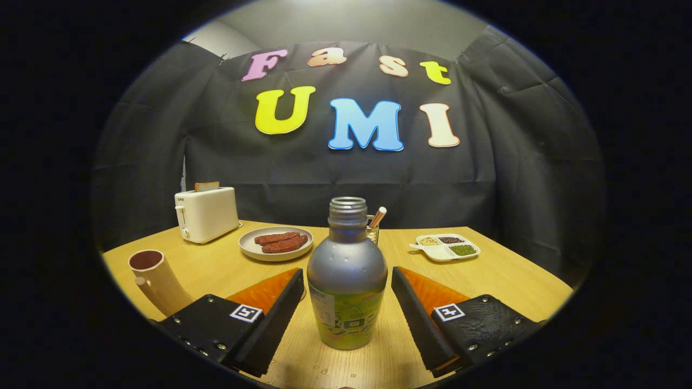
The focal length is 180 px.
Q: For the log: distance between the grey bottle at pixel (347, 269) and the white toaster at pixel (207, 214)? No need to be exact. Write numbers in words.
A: Forty-seven centimetres.
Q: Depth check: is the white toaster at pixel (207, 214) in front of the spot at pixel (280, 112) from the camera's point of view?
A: Yep.
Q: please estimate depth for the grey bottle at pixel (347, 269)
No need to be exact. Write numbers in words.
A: Ten centimetres.
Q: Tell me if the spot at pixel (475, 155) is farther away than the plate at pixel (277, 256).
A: Yep.
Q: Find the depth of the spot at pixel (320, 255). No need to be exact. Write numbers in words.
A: Twelve centimetres.
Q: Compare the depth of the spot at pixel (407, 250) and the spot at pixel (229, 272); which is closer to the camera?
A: The spot at pixel (229, 272).
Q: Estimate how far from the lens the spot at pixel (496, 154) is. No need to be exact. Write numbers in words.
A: Fifty-nine centimetres.
